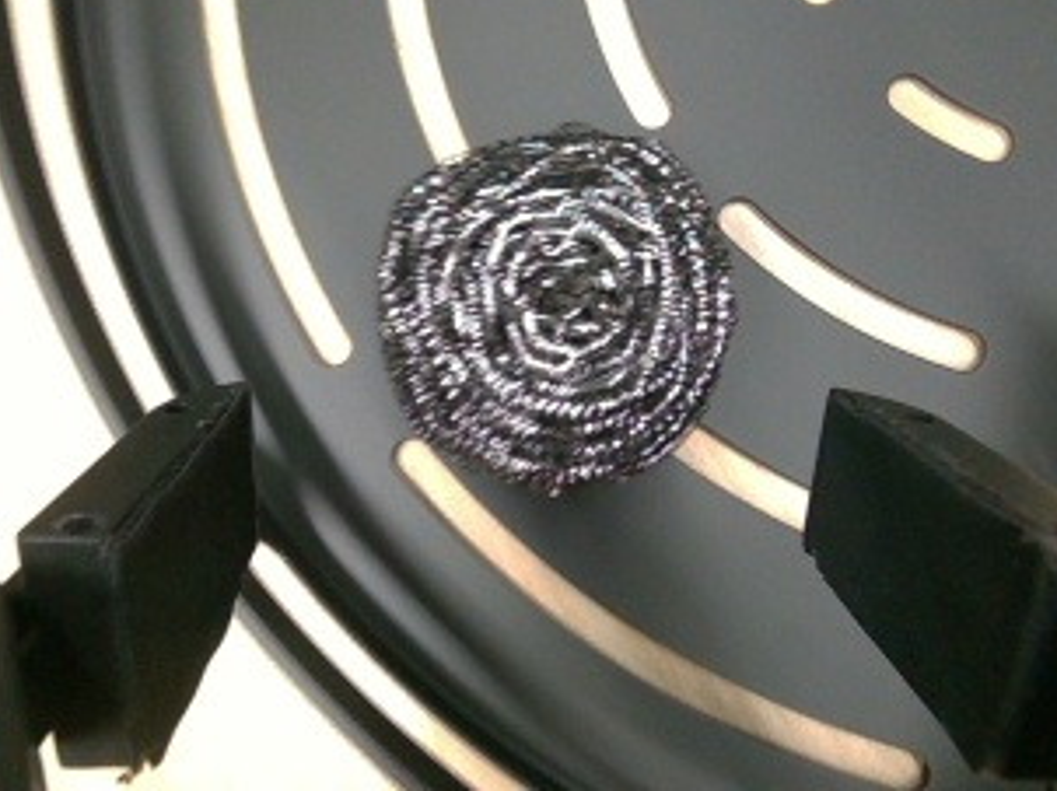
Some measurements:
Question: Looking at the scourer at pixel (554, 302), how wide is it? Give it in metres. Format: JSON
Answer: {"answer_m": 0.06}

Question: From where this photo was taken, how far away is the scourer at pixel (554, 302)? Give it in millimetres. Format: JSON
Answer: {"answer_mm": 116}

